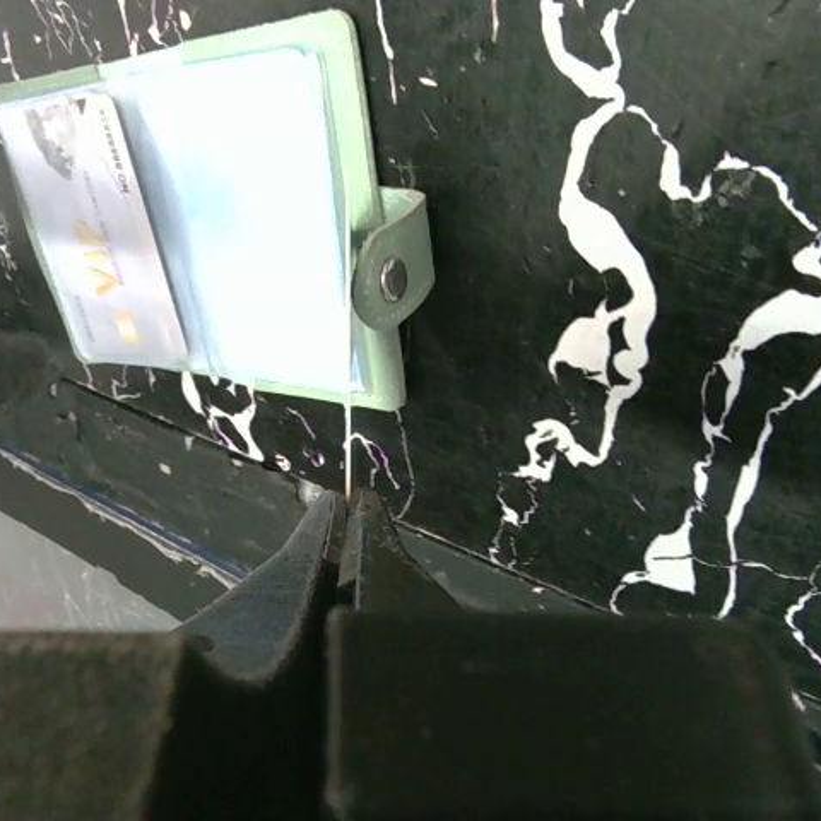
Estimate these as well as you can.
**How wide is the card holder seen at (x=260, y=221) from the gripper's point of view in centimetres? No need to be exact.**
10

**Need depth of the card holder seen at (x=260, y=221) from the camera. Use centimetres. No need to be exact.**
21

